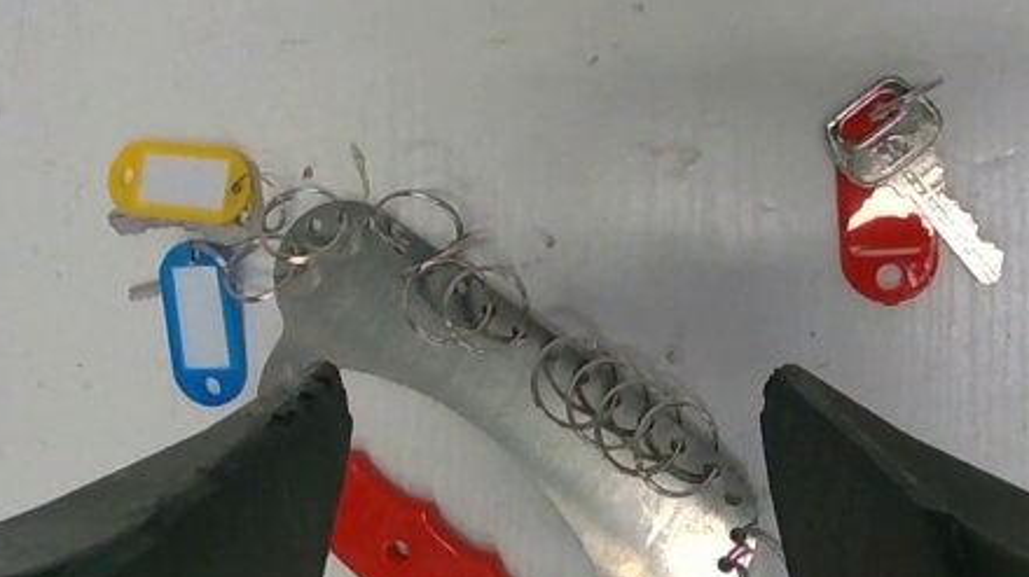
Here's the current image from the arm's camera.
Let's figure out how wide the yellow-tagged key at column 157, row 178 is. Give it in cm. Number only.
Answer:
2.2
